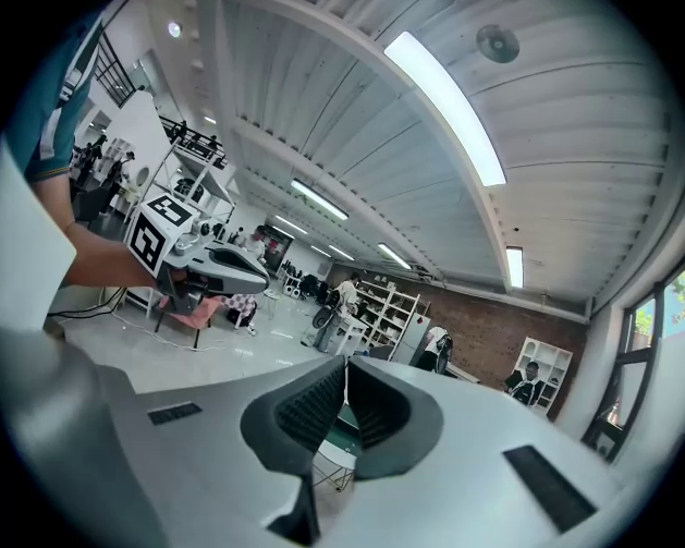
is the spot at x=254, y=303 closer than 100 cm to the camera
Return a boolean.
false
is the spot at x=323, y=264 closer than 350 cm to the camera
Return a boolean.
false
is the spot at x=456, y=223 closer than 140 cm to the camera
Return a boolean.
false
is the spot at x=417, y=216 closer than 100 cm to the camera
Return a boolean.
false
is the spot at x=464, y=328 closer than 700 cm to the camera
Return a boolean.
true
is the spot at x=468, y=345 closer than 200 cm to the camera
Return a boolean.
false
